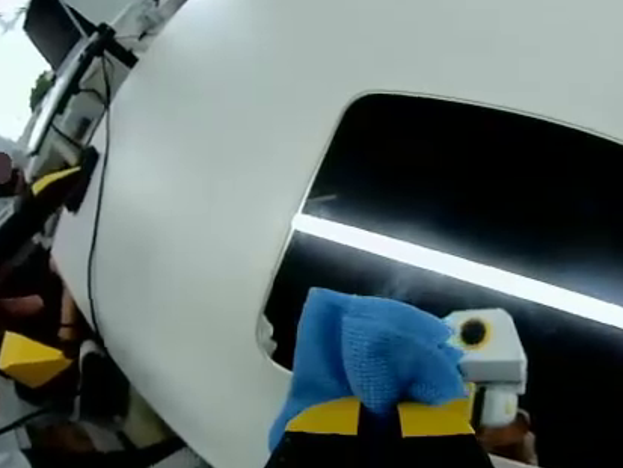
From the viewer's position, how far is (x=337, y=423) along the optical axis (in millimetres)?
85

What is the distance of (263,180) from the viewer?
0.656 ft

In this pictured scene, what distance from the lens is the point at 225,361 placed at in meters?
0.174

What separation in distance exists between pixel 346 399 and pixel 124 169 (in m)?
0.350

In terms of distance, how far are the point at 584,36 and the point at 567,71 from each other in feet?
0.161

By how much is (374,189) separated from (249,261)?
8.3 cm

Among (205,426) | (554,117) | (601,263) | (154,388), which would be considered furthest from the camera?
(154,388)

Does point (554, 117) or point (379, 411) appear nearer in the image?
point (379, 411)

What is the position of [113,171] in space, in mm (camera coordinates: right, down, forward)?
(-254, -82, 344)

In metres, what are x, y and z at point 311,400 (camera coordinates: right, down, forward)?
(-0.002, 0.067, 0.116)

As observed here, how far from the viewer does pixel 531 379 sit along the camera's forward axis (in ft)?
0.314

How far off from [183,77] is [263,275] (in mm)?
288

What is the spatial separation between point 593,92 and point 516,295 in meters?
0.133

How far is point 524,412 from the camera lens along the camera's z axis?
92 mm

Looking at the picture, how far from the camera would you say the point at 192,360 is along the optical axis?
18.8 cm

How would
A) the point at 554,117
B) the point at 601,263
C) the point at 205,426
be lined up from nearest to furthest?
the point at 601,263 < the point at 554,117 < the point at 205,426

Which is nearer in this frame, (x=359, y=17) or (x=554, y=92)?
(x=554, y=92)

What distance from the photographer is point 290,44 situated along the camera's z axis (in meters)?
0.243

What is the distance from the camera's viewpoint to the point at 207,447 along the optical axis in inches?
6.49

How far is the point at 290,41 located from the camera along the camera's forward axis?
24.5 cm

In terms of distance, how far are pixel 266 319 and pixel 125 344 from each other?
165 millimetres

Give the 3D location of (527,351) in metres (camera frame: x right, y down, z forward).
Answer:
(0.086, 0.047, 0.100)

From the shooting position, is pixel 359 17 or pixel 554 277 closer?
pixel 554 277
